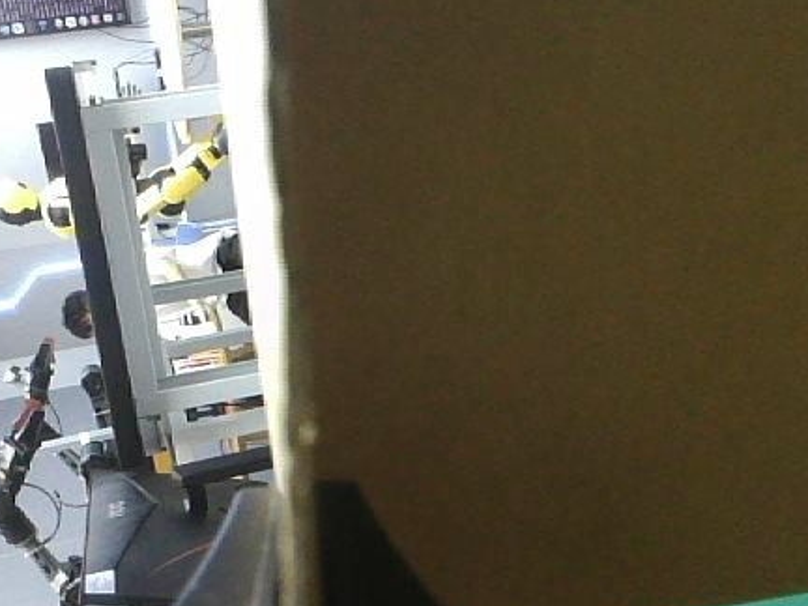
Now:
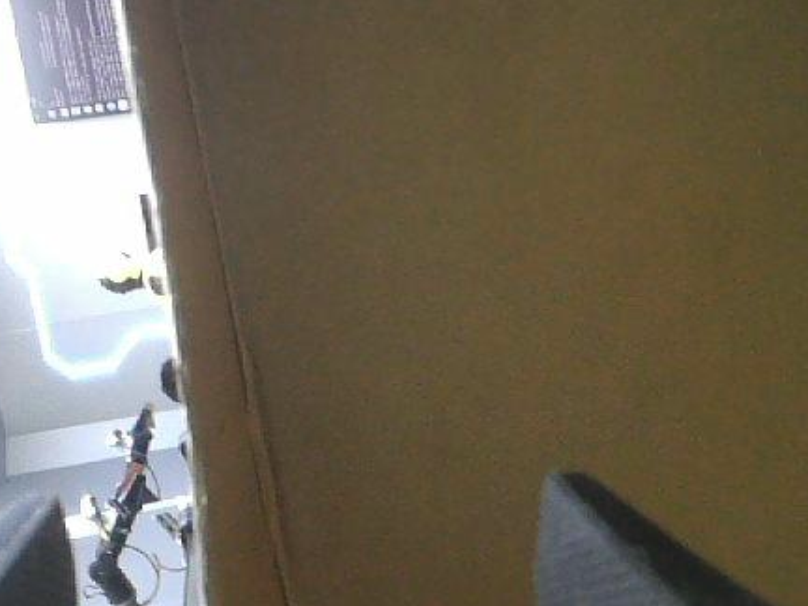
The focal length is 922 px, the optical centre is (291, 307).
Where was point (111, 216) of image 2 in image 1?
[7, 147]
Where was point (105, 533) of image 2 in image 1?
[1, 472]
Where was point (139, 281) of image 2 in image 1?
[37, 212]
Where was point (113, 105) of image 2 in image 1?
[7, 29]
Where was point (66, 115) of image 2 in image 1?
out of view
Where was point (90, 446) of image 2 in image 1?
out of view
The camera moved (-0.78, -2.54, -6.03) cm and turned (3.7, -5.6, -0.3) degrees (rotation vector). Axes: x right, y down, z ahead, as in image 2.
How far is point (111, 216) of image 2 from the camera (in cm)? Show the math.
In image 1: (7, 147)
Lens distortion: small
With the camera's turn undone = (7, 147) rotated by (-3.7, 5.6, 0.3) degrees = (106, 210)
Shift in y = 210 - 216 = -6 px, too small to triangulate
Estimated depth: about 524.5 cm
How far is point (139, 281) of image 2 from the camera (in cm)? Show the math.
In image 1: (37, 212)
Lens distortion: small
With the camera's turn undone = (37, 212) rotated by (-3.7, 5.6, 0.3) degrees = (133, 272)
Shift in y = 272 - 281 = -9 px, too small to triangulate
Estimated depth: about 299.3 cm
